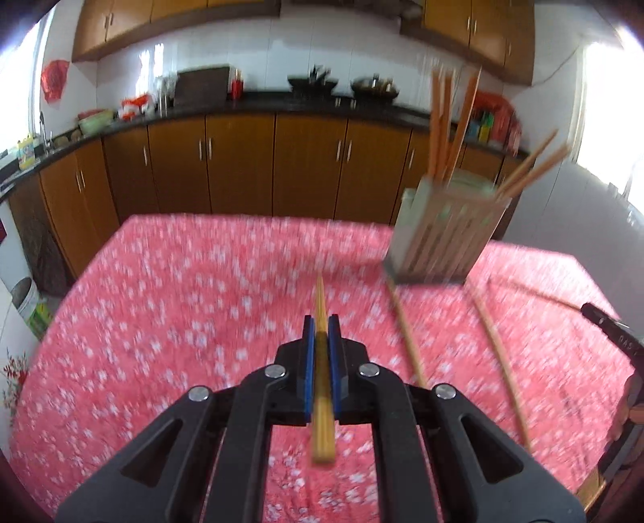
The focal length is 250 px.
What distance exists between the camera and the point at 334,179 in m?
1.355

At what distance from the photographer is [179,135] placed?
1057 millimetres

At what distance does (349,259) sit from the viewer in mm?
342

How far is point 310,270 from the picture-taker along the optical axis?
0.314 m

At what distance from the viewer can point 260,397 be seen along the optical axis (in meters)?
0.064

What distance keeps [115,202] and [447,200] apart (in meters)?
1.859

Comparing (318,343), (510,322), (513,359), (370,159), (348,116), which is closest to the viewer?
(318,343)

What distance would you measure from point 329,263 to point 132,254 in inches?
11.63

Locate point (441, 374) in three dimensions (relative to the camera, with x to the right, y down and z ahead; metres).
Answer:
(0.121, 0.112, 0.210)

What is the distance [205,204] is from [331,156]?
787 millimetres

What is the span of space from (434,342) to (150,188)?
1.622 meters

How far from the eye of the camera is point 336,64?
4.386 ft

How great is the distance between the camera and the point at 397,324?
25.9cm

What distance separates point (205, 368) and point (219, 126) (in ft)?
4.175

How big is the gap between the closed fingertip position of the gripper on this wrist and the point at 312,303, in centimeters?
14.2

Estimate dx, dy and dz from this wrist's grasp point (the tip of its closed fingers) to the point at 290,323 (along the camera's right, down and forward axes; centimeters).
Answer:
(-3.1, 2.7, 11.5)

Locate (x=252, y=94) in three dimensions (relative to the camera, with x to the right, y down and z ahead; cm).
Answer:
(-48.3, -117.9, 139.2)

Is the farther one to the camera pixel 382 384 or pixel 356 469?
pixel 356 469

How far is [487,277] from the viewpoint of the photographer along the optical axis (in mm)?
349

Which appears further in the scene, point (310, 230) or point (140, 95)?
point (140, 95)

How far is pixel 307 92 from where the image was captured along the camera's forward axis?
1209 mm

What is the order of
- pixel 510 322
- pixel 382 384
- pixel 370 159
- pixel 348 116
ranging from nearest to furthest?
pixel 382 384
pixel 510 322
pixel 348 116
pixel 370 159

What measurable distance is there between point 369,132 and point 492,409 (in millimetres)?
1333

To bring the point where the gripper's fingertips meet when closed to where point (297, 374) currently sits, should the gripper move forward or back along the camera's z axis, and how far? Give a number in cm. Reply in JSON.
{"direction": "back", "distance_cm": 5.3}

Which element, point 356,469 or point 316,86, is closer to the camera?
point 356,469

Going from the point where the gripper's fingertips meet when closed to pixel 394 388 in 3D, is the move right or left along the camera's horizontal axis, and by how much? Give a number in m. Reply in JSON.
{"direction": "right", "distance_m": 0.023}

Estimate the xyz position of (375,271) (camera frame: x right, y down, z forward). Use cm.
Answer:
(7.3, 1.1, 32.7)
